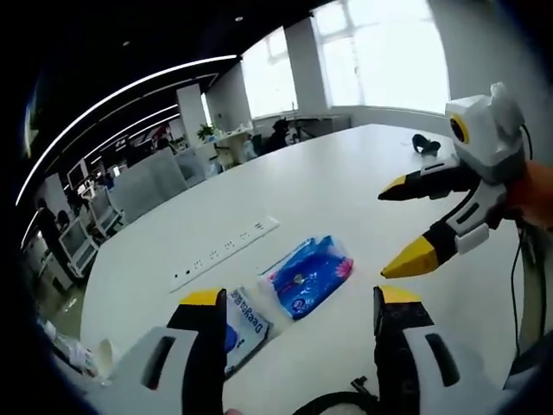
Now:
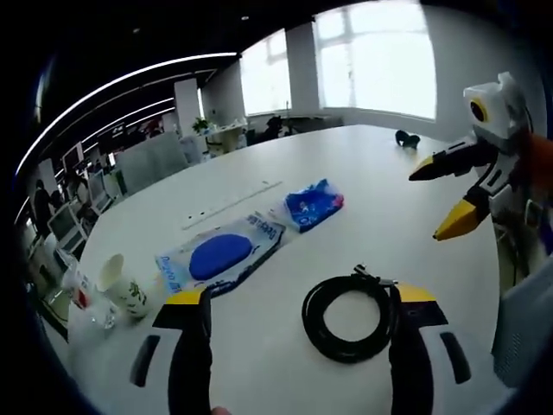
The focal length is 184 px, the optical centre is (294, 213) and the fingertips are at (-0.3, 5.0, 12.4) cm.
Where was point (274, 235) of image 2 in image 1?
[260, 329]
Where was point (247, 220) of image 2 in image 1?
[232, 297]
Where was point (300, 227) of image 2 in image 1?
[292, 316]
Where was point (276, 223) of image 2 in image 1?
[262, 314]
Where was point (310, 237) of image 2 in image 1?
[305, 327]
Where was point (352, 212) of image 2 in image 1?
[364, 275]
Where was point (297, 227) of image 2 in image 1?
[289, 315]
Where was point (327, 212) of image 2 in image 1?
[330, 287]
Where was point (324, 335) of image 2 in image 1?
out of view
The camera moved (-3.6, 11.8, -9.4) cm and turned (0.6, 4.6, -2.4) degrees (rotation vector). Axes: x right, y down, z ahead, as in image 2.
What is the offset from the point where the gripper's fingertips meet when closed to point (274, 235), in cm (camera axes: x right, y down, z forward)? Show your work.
Match in image 1: (260, 329)
Lens distortion: too large to triangulate
Depth ≈ 29.2 cm
Right of the camera = (x - centre x) · depth / focal length = (274 - 294) · 29.2 / 184 = -3.2 cm
Down from the camera = (y - centre y) · depth / focal length = (235 - 213) · 29.2 / 184 = 3.5 cm
Offset = (right, down, depth) - fingertips = (-3.2, 3.5, 29.2) - (-0.3, 5.0, 12.4) = (-2.9, -1.5, 16.8) cm
Between the fingers? no
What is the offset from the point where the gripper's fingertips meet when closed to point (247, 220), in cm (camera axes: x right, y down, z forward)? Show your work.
Match in image 1: (232, 297)
Lens distortion: too large to triangulate
Depth ≈ 34.2 cm
Right of the camera ≈ -8.9 cm
Down from the camera ≈ 1.4 cm
Offset = (right, down, depth) - fingertips = (-8.9, 1.4, 34.2) - (-0.3, 5.0, 12.4) = (-8.6, -3.6, 21.8) cm
Between the fingers? no
